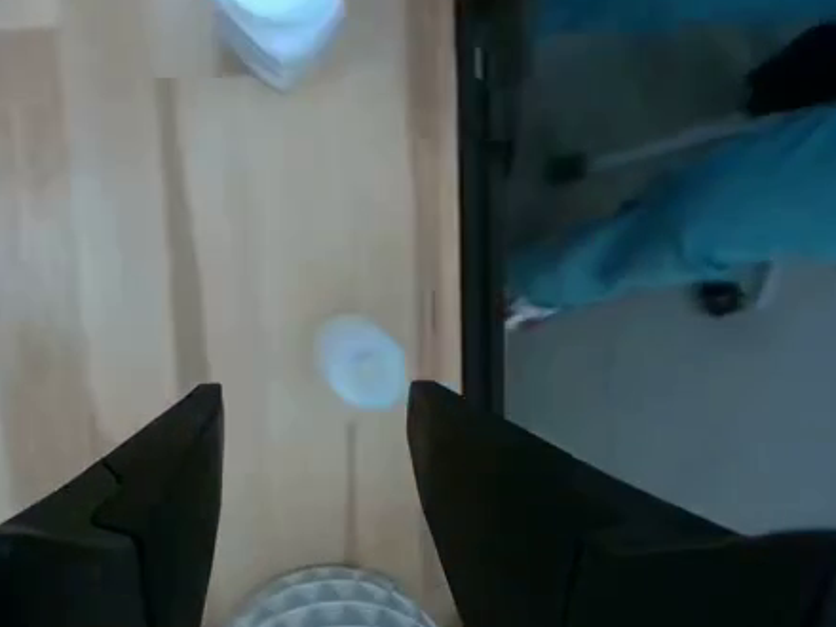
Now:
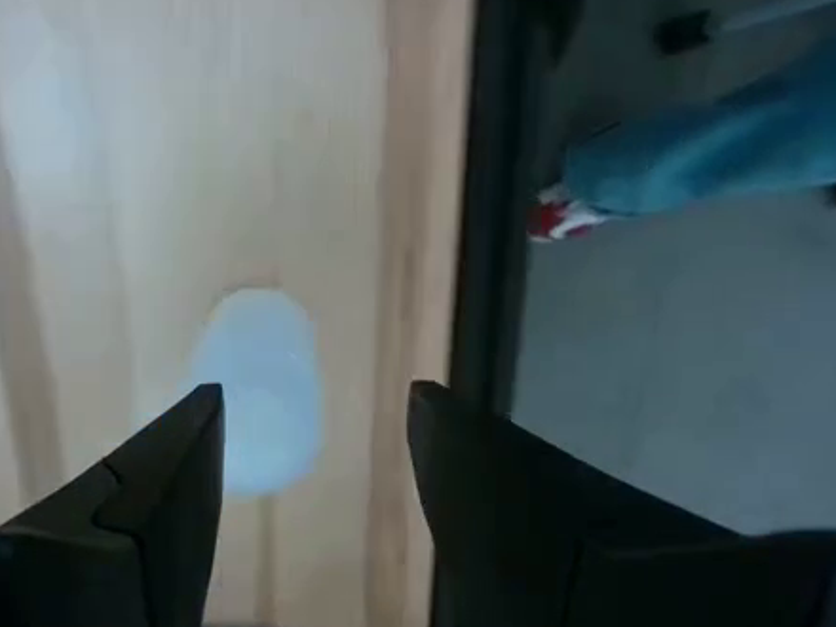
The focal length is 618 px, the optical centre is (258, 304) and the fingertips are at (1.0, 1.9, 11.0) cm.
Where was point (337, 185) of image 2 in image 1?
[388, 252]
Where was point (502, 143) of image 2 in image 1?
[481, 231]
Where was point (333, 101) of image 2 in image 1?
[384, 202]
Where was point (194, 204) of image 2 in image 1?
[306, 264]
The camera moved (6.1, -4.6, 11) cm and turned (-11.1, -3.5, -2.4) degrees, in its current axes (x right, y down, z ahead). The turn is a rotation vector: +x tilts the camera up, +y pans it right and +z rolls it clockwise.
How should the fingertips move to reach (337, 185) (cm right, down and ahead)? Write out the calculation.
Same point in image 1: (388, 252)
Lens distortion: small
Corrected for the turn = (388, 252) rotated by (11.1, 3.5, 2.4) degrees = (438, 133)
Shift in x = 438 - 337 = 101 px
Pixels from centre = 438 - 258 = 180 px
Depth = (focal length * move right - pixels from centre * move ahead) / shift = (618 * 6.1 - 180 * 11) / 101 = (3769.8 - 1980) / 101 = 1789.8 / 101 = 17.7 cm
Right of the camera = (x - centre x) * depth / focal length = (337 - 258) * 17.7 / 618 = 2.3 cm
Down from the camera = (y - centre y) * depth / focal length = (185 - 304) * 17.7 / 618 = -3.4 cm
Offset = (right, down, depth) - fingertips = (2.3, -3.4, 17.7) - (1.0, 1.9, 11.0) = (1.3, -5.3, 6.7) cm
Is that point where the fingertips would close? no
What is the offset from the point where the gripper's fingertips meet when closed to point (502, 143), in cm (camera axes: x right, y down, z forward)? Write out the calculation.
Same point in image 1: (481, 231)
Lens distortion: small
Corrected for the turn = (481, 231) rotated by (11.1, 3.5, 2.4) degrees = (541, 113)
Shift in x = 541 - 502 = 39 px
Pixels from centre = 541 - 258 = 283 px
Depth = (focal length * move right - pixels from centre * move ahead) / shift = (618 * 6.1 - 283 * 11) / 39 = (3769.8 - 3113) / 39 = 656.8 / 39 = 16.8 cm
Right of the camera = (x - centre x) * depth / focal length = (502 - 258) * 16.8 / 618 = 6.6 cm
Down from the camera = (y - centre y) * depth / focal length = (143 - 304) * 16.8 / 618 = -4.4 cm
Offset = (right, down, depth) - fingertips = (6.6, -4.4, 16.8) - (1.0, 1.9, 11.0) = (5.6, -6.3, 5.8) cm
Is that point where the fingertips would close? no
